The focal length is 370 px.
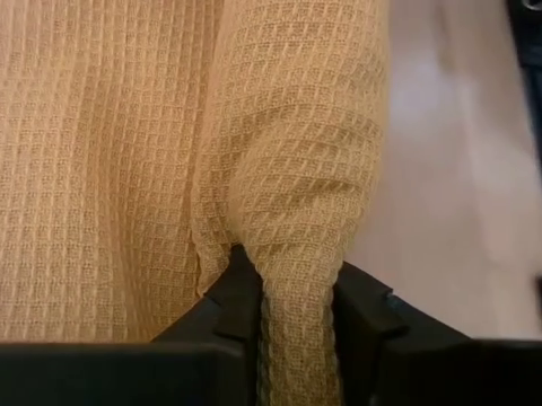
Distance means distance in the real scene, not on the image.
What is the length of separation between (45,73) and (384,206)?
0.133 meters

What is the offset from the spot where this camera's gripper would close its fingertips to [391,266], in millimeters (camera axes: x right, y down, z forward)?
(45, 6, 42)

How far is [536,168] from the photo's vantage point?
17.8cm

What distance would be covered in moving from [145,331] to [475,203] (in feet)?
0.476

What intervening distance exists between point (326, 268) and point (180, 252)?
0.170ft

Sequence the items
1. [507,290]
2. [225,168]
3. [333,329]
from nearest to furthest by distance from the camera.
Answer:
[333,329]
[225,168]
[507,290]

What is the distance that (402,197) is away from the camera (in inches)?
6.13

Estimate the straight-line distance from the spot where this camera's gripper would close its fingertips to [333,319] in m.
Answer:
0.032

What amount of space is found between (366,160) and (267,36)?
43 mm

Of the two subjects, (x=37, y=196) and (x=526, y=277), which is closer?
(x=37, y=196)

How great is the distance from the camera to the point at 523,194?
17.3cm

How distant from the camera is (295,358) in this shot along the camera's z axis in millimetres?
78

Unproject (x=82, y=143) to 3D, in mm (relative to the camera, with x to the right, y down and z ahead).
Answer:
(-59, -19, 111)

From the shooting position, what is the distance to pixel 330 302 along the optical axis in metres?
0.081

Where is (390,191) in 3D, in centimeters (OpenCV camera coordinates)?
(4.9, -0.5, 15.4)

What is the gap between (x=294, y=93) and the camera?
95 millimetres

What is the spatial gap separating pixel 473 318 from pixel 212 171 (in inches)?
5.16

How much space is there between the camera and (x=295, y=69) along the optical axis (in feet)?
0.317

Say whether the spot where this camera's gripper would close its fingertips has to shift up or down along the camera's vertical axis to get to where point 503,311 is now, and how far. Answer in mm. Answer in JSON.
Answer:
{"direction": "down", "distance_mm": 27}

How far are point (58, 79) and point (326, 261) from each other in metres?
0.102

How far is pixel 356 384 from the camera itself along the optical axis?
70 mm

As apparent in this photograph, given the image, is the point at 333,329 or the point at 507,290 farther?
the point at 507,290

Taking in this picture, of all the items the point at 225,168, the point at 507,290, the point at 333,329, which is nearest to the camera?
the point at 333,329

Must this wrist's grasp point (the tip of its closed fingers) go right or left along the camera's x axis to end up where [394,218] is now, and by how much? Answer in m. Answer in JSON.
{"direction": "right", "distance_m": 0.047}

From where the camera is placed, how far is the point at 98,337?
101mm

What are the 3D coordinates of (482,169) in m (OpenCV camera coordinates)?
(0.094, -0.015, 0.168)

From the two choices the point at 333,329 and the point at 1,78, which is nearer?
the point at 333,329
